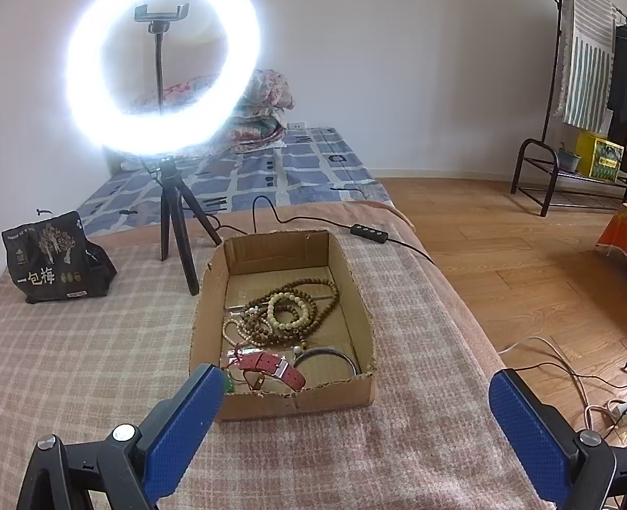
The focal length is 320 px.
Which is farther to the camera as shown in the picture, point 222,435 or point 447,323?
point 447,323

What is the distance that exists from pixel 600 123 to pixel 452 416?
6.982ft

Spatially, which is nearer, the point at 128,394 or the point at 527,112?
the point at 128,394

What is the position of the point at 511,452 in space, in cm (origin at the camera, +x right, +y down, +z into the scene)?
(18.6, 19.2, 22.2)

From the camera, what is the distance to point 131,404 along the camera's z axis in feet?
0.96

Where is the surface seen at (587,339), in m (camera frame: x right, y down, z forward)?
(0.840, 0.256, 0.696)

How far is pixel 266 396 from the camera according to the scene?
0.24m

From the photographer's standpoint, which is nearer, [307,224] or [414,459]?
[414,459]

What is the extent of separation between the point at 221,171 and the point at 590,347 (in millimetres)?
1319

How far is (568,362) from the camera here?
0.64 m

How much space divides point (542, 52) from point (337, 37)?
4.396 feet

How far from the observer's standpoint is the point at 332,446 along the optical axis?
257 mm

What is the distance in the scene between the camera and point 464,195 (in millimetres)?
1629

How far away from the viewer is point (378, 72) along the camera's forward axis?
1.50 meters

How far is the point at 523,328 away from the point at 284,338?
783mm

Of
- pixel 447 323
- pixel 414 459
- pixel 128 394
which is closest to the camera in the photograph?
pixel 414 459

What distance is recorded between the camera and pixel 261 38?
4.441 ft

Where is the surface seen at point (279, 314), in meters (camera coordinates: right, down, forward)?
(-0.045, 0.076, 0.406)

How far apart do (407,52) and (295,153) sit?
94.0cm

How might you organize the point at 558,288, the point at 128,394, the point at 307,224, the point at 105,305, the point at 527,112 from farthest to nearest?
the point at 527,112 > the point at 558,288 > the point at 307,224 > the point at 105,305 > the point at 128,394

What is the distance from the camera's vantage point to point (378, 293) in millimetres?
436

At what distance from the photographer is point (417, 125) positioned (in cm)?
167.4

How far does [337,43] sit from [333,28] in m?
0.09
